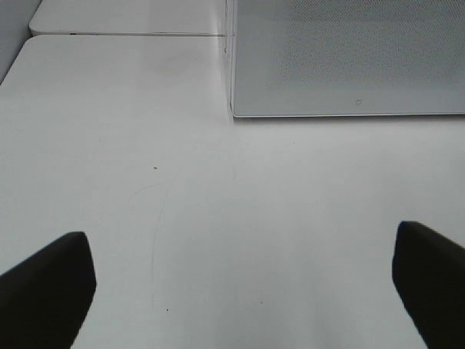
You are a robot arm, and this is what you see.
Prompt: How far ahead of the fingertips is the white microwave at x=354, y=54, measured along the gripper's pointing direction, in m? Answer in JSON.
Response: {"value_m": 0.392}

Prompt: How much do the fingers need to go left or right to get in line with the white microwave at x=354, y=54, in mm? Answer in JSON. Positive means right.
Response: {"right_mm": 143}

